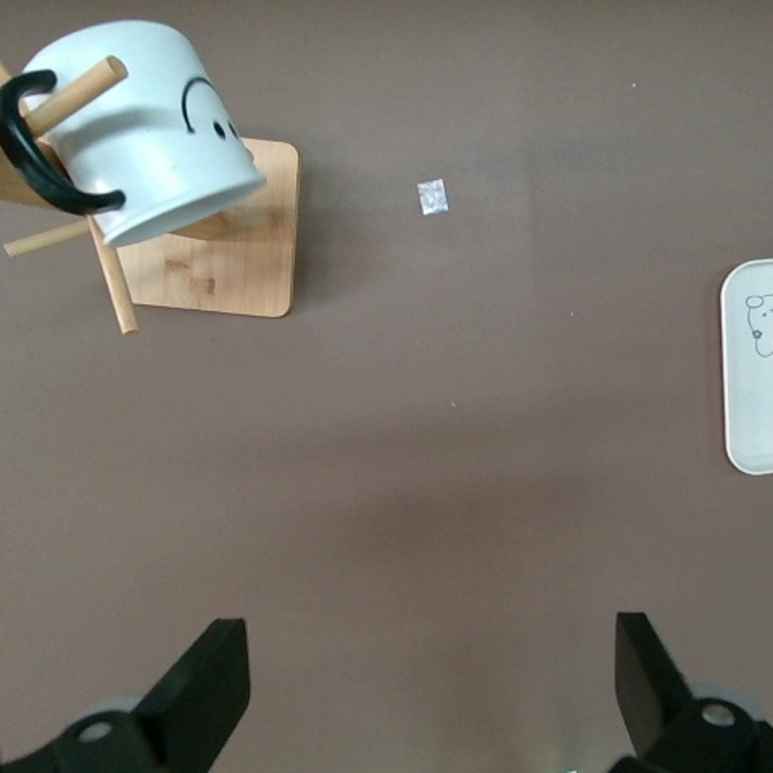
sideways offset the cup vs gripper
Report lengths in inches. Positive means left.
+5.8
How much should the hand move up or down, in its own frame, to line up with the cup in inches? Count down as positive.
-6.5
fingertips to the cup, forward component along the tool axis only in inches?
6.0
